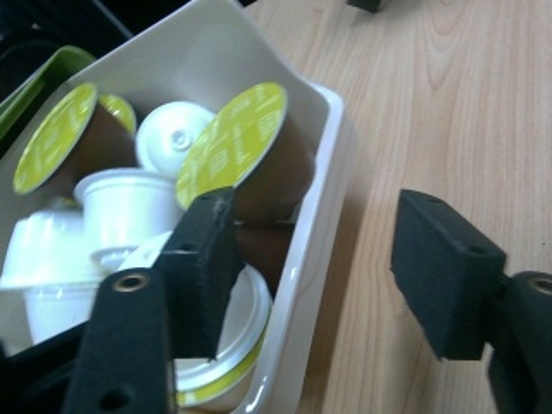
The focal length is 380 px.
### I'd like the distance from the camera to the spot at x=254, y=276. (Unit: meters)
0.123 meters

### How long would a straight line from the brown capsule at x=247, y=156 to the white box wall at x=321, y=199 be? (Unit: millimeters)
33 millimeters

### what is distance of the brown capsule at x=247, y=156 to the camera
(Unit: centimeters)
11.7 centimeters

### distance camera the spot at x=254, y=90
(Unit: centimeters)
13.9 centimeters

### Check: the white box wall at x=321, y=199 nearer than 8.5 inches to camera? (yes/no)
yes

